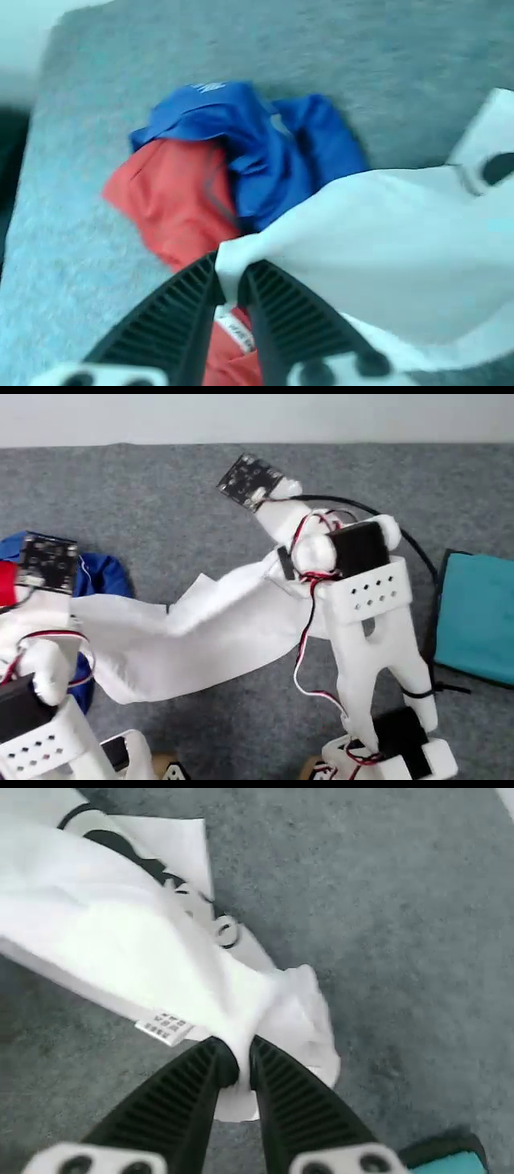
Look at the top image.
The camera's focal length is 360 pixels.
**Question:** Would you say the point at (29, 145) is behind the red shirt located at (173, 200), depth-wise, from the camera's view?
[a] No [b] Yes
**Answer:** b

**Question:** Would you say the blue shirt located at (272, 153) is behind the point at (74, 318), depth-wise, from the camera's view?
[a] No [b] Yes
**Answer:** a

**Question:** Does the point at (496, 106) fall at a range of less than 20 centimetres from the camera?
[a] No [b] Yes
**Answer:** a

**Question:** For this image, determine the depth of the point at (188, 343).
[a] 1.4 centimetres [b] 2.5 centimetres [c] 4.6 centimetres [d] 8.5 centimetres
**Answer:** d

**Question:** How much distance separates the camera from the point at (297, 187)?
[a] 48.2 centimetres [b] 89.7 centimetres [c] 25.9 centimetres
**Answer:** c

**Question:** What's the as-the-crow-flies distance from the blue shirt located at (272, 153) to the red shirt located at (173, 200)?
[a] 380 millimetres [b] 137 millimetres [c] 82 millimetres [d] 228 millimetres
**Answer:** c

